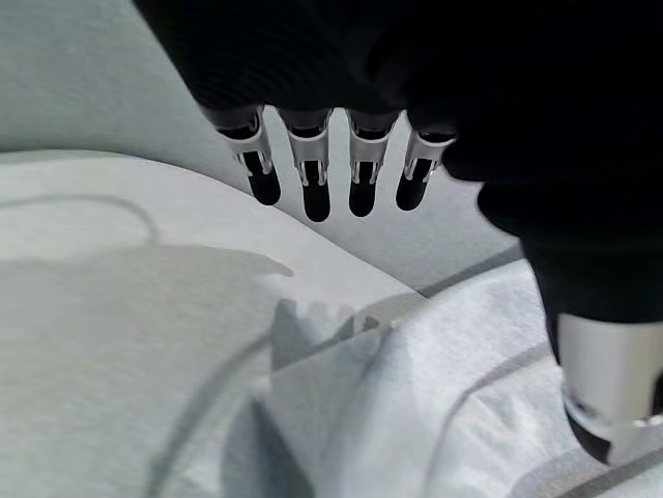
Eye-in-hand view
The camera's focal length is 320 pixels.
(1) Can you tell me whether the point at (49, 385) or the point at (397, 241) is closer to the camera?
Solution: The point at (49, 385) is closer.
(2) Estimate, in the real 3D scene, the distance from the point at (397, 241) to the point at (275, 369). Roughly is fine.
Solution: approx 9 in
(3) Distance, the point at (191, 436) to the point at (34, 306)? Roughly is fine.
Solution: Close to 4 in.
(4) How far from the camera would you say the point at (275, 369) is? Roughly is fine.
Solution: I'd say 7 in.
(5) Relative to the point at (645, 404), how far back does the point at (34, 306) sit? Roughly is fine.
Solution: Roughly 3 in.
